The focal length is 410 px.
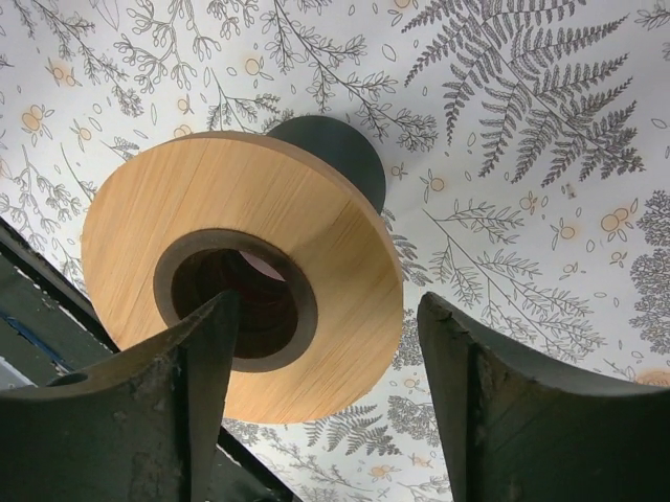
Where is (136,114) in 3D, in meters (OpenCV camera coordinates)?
(-0.133, -0.093, 0.275)

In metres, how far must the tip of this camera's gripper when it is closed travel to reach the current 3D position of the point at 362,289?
0.020

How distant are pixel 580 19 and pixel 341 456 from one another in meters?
0.388

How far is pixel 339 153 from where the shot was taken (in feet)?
0.777

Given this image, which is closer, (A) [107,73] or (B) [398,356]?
(A) [107,73]

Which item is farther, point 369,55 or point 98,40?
point 98,40

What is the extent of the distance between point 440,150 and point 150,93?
19.0 centimetres

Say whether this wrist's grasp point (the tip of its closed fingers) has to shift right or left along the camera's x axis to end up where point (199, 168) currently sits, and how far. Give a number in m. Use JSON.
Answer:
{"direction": "left", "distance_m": 0.039}

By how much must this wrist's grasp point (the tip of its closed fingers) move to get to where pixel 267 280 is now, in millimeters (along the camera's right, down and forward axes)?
(-26, -5, 26)

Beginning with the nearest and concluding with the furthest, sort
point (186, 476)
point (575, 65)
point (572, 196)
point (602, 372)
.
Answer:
point (186, 476)
point (575, 65)
point (572, 196)
point (602, 372)

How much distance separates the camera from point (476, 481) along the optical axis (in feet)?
0.295

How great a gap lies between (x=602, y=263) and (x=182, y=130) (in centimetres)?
29.0

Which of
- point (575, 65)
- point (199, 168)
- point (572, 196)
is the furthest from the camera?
point (572, 196)

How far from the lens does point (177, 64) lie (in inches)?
10.03

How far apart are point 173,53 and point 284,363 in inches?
8.18

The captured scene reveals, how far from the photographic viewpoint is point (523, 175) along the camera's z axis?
24.8 centimetres

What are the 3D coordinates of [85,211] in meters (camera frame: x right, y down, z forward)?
(-0.194, -0.032, 0.319)

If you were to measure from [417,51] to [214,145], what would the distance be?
158 millimetres

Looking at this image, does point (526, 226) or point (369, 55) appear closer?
point (369, 55)

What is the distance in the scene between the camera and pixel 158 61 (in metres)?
0.256

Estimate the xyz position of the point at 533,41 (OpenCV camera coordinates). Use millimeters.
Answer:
(107, -112, 216)

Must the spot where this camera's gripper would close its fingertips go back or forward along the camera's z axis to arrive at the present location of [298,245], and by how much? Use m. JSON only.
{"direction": "back", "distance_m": 0.018}

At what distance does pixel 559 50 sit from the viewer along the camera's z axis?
0.708 ft

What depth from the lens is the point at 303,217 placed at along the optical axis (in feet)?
0.414

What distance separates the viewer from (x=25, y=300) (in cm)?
37.2

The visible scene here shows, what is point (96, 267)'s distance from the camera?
15.0cm

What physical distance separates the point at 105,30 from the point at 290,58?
120 millimetres
